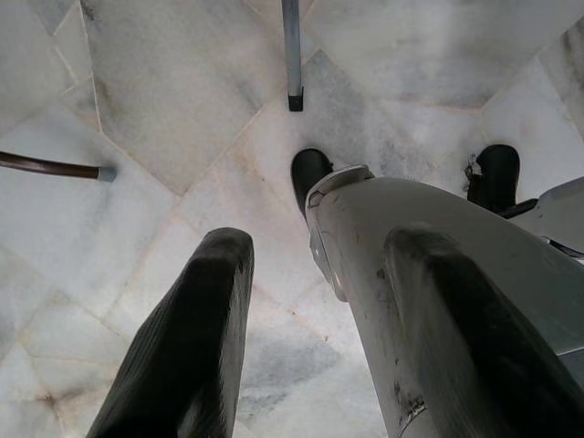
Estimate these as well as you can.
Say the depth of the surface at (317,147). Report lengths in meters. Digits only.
0.607
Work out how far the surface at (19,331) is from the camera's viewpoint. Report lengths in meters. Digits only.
0.703
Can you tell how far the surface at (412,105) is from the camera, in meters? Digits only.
0.591
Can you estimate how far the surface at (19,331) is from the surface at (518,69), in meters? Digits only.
0.996
